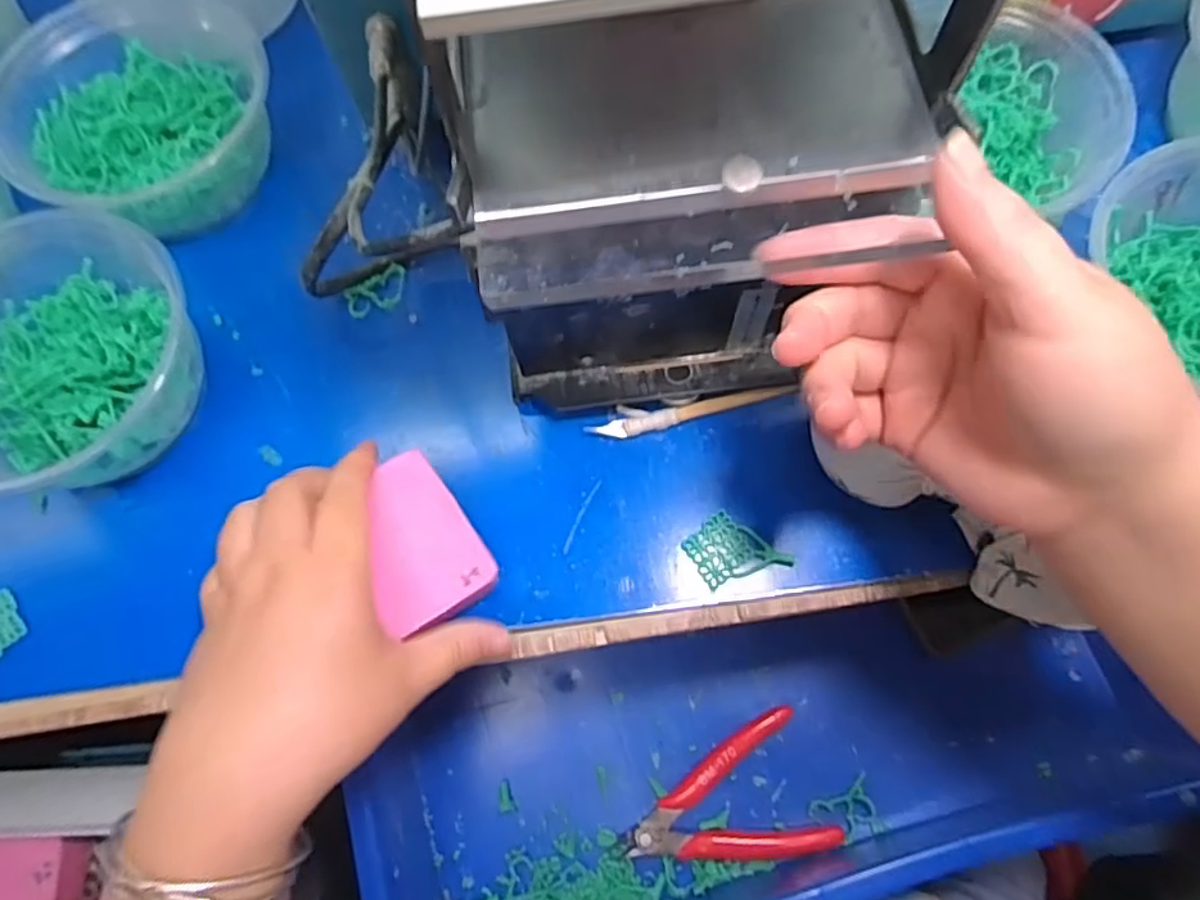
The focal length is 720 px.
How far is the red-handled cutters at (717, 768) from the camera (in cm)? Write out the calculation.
Edge pixels: (631, 831), (845, 831)
Actual size ≈ 12.2 cm
Apparent size = 845 - 631 = 214 px
Distance = focal length * actual size / apparent size = 720 * 12.2 / 214 = 41.0 cm
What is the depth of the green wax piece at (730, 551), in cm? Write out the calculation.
Edge pixels: (680, 545), (793, 564)
Actual size ≈ 5.1 cm
Apparent size = sqrt((793 - 680)^2 + (564 - 545)^2) = 115 px
Distance = focal length * actual size / apparent size = 720 * 5.1 / 115 = 31.9 cm
